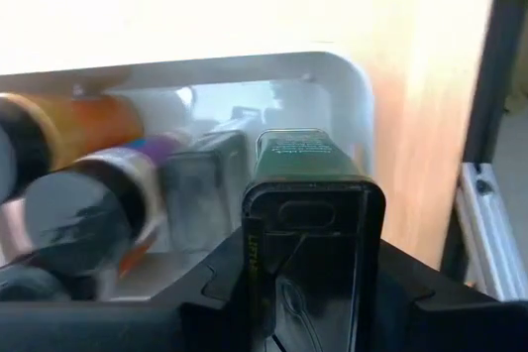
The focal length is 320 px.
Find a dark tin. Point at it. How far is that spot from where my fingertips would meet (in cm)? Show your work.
Where the fingertips would meet: at (293, 237), depth ≈ 11.0 cm
Dark tin: at (313, 204), depth ≈ 7.1 cm
Ahead = object depth - fingertip depth = 7.1 - 11.0 = -3.9 cm
Right of the fingertips ≈ 0.1 cm
Down from the fingertips ≈ -1.4 cm
Distance = sqrt(ahead^2 + right^2 + down^2) = sqrt((-3.9)^2 + 0.1^2 + (-1.4)^2) = 4.1 cm
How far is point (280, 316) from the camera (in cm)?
7.7
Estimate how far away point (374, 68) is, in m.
0.20
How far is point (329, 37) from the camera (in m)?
0.20
